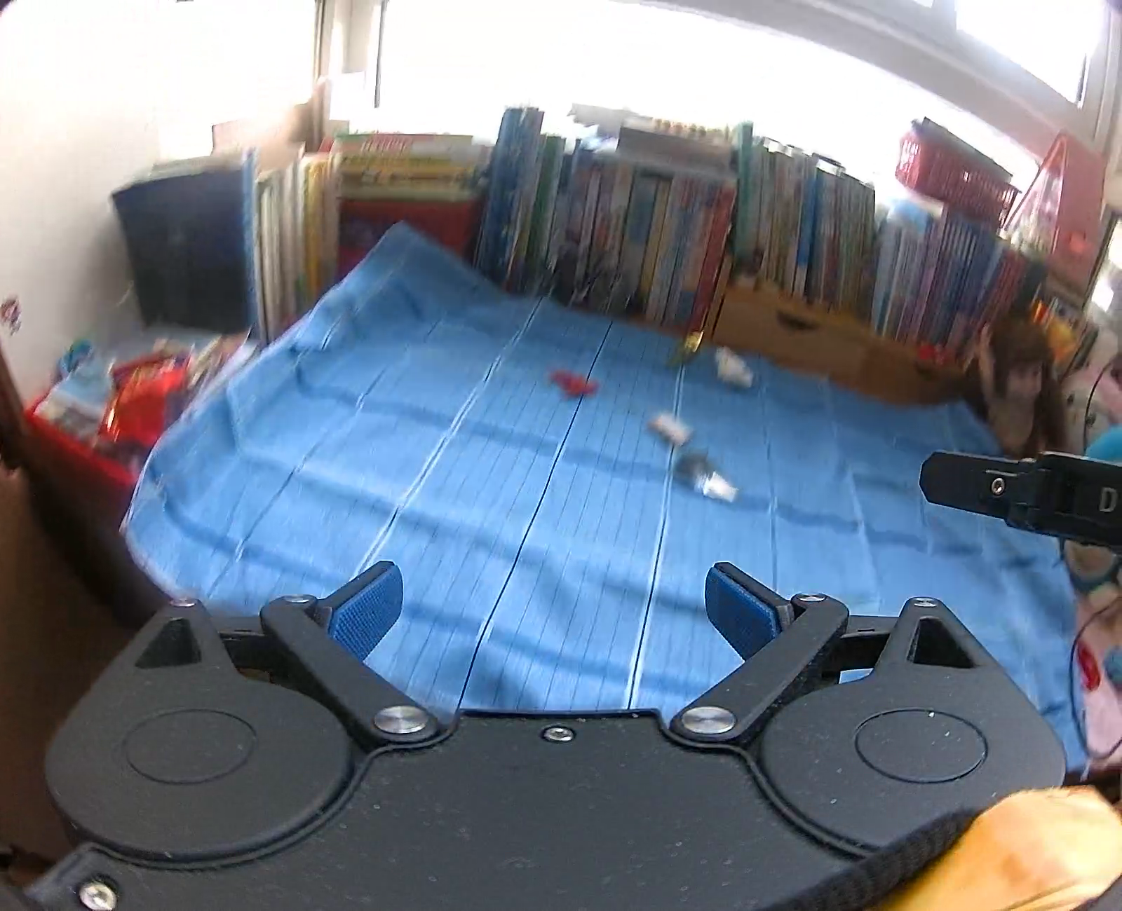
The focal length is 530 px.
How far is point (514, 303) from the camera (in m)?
0.740
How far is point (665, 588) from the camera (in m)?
0.402
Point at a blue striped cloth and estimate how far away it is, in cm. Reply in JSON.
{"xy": [421, 491], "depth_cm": 45.1}
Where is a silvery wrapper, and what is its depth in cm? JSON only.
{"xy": [705, 477], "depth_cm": 50.9}
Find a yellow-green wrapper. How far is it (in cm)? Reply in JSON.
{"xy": [691, 345], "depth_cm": 67.7}
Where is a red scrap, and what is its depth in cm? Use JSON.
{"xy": [573, 384], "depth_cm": 59.8}
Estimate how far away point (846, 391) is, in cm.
69.8
